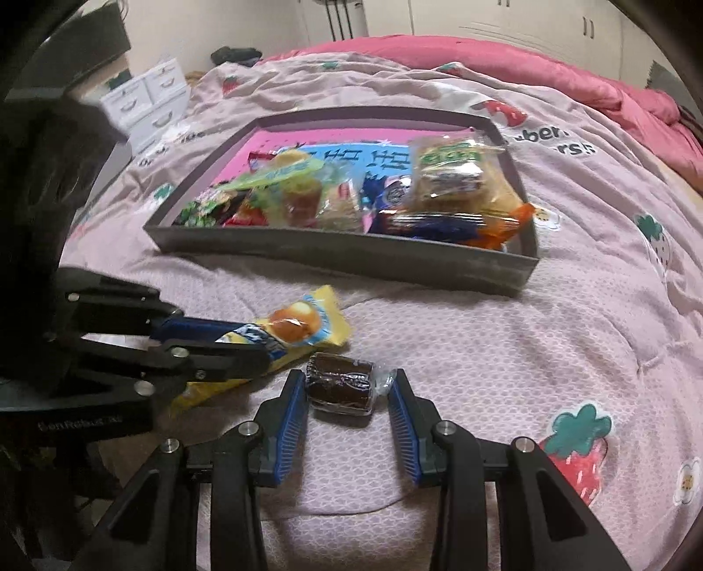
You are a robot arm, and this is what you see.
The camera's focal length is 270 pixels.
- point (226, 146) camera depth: 10in
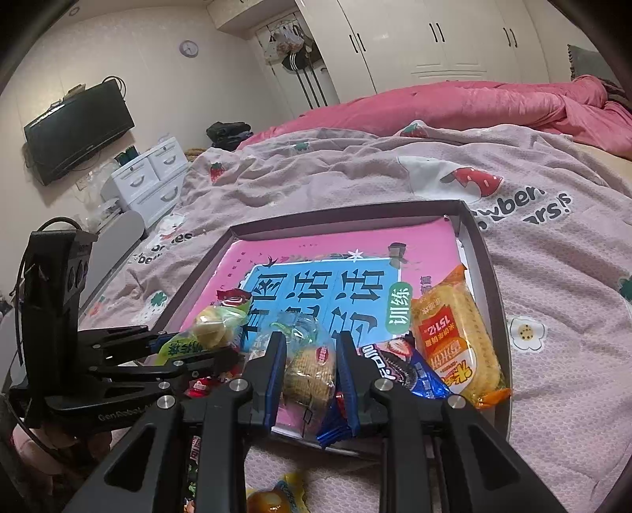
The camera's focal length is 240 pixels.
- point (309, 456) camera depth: 5in
